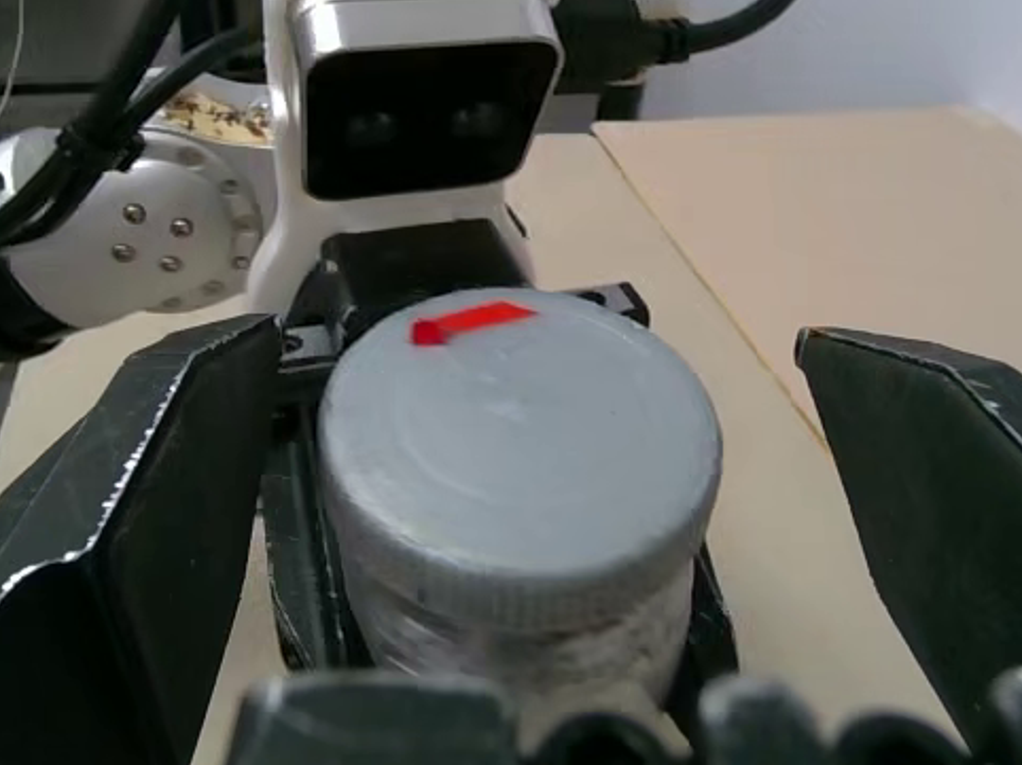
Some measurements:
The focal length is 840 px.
How wide does the hand have to open to take the grey ribbed lid?
[A] 0.011 meters [B] 0.043 meters [C] 0.022 meters [D] 0.006 meters

[B] 0.043 meters

